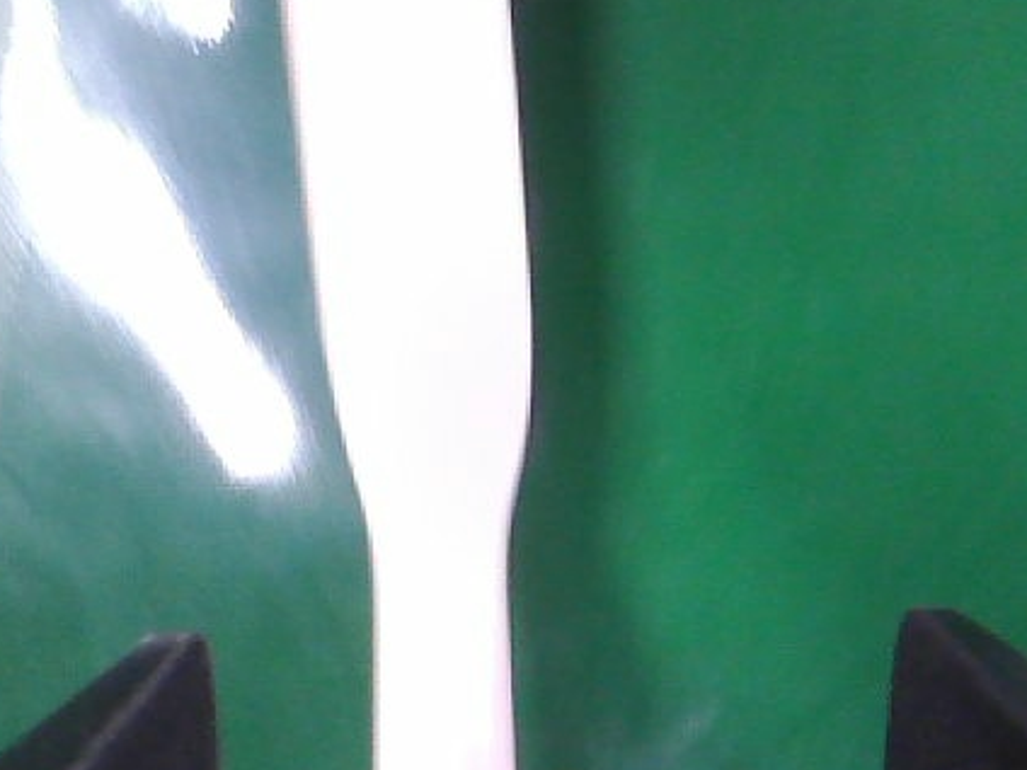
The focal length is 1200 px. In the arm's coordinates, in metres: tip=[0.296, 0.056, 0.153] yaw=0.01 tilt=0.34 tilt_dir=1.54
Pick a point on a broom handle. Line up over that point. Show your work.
Broom handle: at (412, 352)
Going straight down, the gripper lands at: (523, 523)
Gap right in the image ≈ -0.020 m
Gap up in the image ≈ 0.036 m
Image right, in the arm's axes = (cos(yaw), sin(yaw)) = (cos(0.01), sin(0.01)) = (1.000, 0.010)
Image up, in the arm's axes = (-sin(yaw), cos(yaw)) = (-0.010, 1.000)
Move = gap right * image right + gap up * image up = -0.020 * (1.000, 0.010) + 0.036 * (-0.010, 1.000) = (-0.020, 0.036) m
Goal = tip + move = (0.296, 0.056) + (-0.020, 0.036) = (0.276, 0.092) m
Distance to move = sqrt((-0.020)^2 + 0.036^2) = 0.041 m
Already lined up (within 0.02 m)? 0.041 >= 0.02, so no
